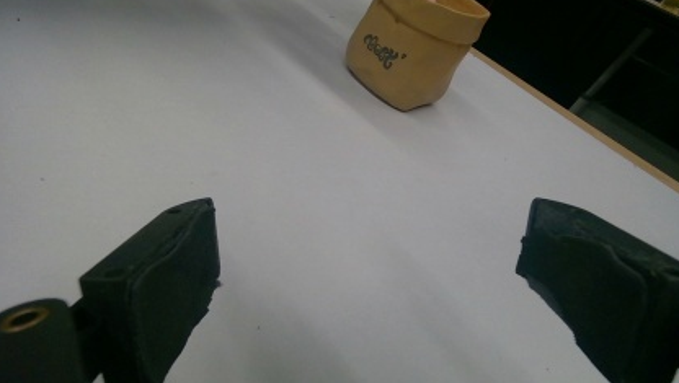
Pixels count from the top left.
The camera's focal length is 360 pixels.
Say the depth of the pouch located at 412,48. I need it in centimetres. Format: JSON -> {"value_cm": 23.7}
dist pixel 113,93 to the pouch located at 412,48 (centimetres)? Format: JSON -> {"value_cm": 18.1}
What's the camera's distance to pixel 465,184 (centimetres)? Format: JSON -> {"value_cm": 22.8}
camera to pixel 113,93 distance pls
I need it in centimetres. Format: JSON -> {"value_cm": 18.6}
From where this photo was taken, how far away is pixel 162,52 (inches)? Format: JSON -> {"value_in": 8.9}
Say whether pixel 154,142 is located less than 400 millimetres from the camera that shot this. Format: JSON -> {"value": true}
